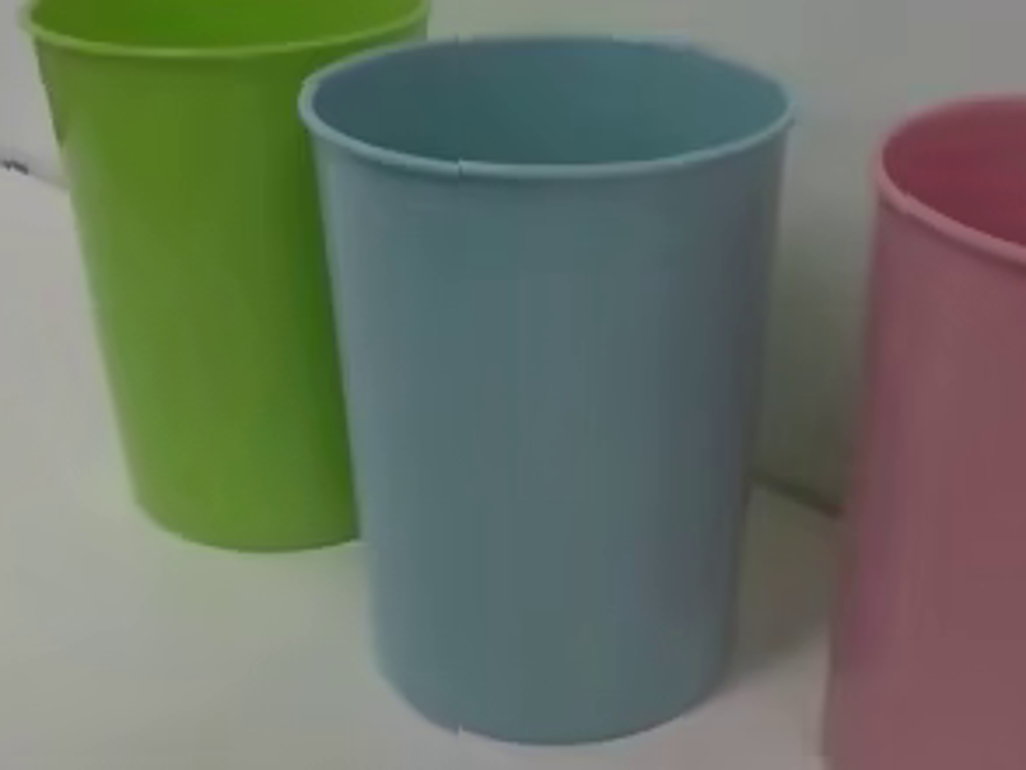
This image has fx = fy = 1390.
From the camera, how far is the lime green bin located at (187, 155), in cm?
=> 51.9 cm
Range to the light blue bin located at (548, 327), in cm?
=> 42.2 cm
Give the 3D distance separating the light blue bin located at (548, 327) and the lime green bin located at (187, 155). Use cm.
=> 18.9 cm
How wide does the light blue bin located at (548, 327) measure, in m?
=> 0.141 m
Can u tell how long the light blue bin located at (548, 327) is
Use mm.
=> 263 mm
